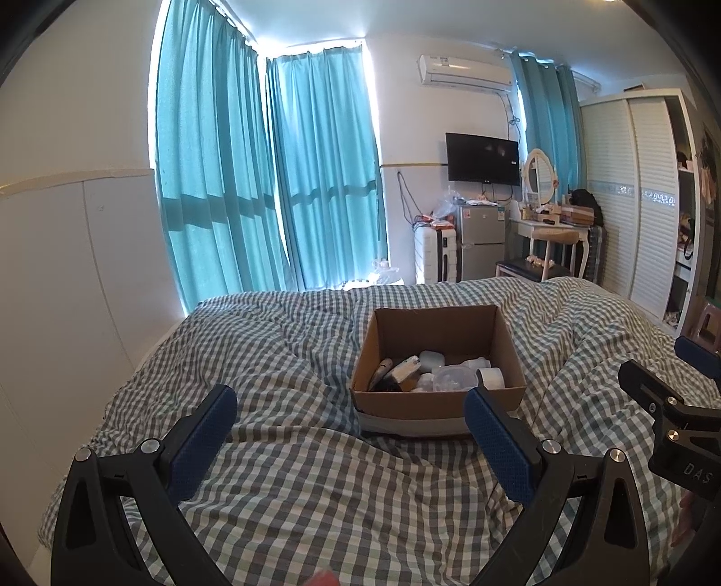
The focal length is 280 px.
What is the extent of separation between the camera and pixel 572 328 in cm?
47.3

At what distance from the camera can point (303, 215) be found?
238.0 cm

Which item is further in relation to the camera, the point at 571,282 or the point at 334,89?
the point at 334,89

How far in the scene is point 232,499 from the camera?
0.194 metres

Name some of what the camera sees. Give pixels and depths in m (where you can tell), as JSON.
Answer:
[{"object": "white wall panel", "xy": [54, 280]}, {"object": "small fridge", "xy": [480, 241], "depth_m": 1.941}, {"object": "open cardboard box", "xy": [437, 406], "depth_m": 0.302}, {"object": "dark bottle", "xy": [381, 372], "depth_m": 0.412}]

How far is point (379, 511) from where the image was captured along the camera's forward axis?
215mm

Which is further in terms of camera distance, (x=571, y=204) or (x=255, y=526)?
(x=571, y=204)

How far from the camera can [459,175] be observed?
2.034 m

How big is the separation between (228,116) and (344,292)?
1.409m

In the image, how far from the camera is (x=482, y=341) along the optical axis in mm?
454

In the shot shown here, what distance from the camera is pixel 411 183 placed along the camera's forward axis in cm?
216.7

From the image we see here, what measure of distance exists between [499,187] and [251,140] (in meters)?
2.105

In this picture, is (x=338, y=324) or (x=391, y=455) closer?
(x=391, y=455)

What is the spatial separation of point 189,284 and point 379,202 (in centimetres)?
177.1

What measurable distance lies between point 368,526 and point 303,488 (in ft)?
0.233

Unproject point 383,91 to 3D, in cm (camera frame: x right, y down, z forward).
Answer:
(28.9, -187.7, 184.6)

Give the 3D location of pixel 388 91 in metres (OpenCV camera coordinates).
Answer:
(0.327, -1.880, 1.839)

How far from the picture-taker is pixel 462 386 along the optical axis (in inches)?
12.98
